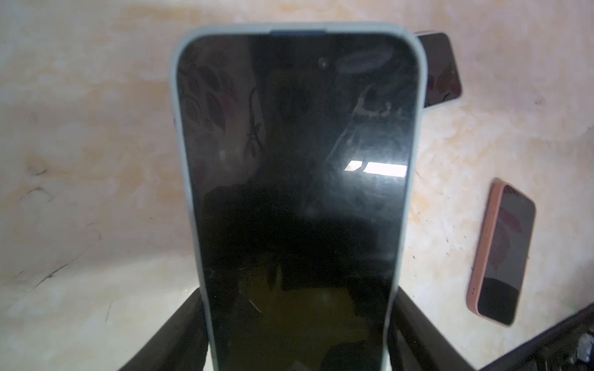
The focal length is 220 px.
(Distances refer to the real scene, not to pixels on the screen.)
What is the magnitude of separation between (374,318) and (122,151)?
0.562ft

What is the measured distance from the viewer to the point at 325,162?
0.07m

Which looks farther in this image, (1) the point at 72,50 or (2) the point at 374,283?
(1) the point at 72,50

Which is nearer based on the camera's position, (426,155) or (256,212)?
(256,212)

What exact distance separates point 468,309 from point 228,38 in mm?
341

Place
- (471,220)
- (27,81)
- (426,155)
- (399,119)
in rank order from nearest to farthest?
(399,119) < (27,81) < (426,155) < (471,220)

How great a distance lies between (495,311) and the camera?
0.27 metres

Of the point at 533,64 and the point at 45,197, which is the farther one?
the point at 533,64

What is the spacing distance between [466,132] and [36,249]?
1.286 feet

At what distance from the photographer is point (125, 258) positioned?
5.84 inches

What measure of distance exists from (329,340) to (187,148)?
0.09 meters

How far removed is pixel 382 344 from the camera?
0.09m

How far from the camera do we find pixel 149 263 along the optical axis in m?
0.15

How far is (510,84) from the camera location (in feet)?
0.98

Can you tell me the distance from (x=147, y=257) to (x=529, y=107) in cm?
48.0

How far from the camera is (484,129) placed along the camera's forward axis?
0.28 metres

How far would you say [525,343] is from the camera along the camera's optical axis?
30.1 centimetres

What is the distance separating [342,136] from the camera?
66 millimetres

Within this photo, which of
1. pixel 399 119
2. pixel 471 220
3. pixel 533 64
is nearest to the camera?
pixel 399 119

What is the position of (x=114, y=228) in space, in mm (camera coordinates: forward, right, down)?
(146, -120, 26)

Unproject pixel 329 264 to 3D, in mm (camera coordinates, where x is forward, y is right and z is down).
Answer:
(79, 11, 25)

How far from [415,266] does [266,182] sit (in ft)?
0.74

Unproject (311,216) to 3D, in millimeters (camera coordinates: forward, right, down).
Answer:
(73, 5, 9)
